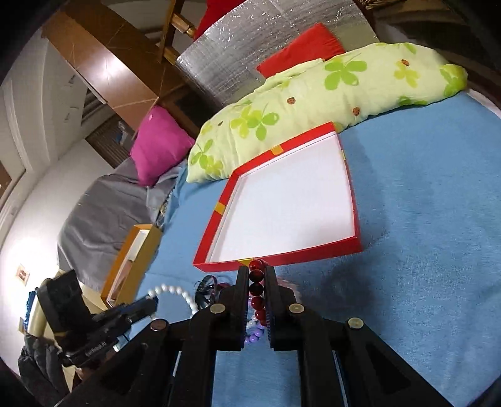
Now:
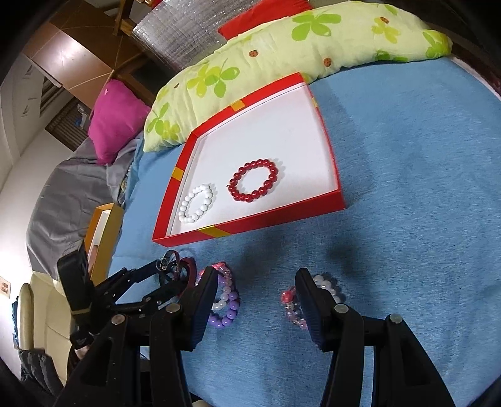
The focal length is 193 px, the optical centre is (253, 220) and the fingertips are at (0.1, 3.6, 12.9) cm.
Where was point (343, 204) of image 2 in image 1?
[359, 247]
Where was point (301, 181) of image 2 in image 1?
[327, 226]
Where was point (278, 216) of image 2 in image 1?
[306, 255]
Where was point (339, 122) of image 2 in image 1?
[363, 172]
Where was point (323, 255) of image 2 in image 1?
[340, 289]
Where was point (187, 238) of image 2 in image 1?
[225, 266]
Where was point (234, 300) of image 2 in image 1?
[262, 321]
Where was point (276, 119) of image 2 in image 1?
[310, 167]
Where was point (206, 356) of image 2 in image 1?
[228, 368]
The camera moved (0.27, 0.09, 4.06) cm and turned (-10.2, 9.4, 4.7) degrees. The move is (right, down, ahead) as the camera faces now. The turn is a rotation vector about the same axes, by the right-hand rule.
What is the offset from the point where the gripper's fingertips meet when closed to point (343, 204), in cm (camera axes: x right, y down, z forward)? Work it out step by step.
Match in image 1: (359, 247)
Lens distortion: too large to triangulate
Depth by eye ≈ 14.9 cm
Right of the camera ≈ 7.5 cm
Down from the camera ≈ -1.4 cm
Offset = (right, down, depth) - fingertips = (7.5, -1.4, 14.9) - (0.1, 3.6, 12.9) = (7.4, -5.0, 2.0) cm
If I closed now, would that point be between the fingertips? no
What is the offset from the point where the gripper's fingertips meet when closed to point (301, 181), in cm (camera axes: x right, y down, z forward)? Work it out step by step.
Match in image 1: (327, 226)
Lens distortion: small
With the camera's turn undone = (327, 226) rotated by (10.2, -9.4, -4.7) degrees = (292, 187)
Parallax in x = 292 - 301 = -9 px, too small to triangulate
Depth by eye ≈ 19.2 cm
Right of the camera ≈ 5.0 cm
Down from the camera ≈ -4.1 cm
Offset = (right, down, depth) - fingertips = (5.0, -4.1, 19.2) - (0.1, 3.6, 12.9) = (4.9, -7.7, 6.3) cm
If I closed now, would that point be between the fingertips? no
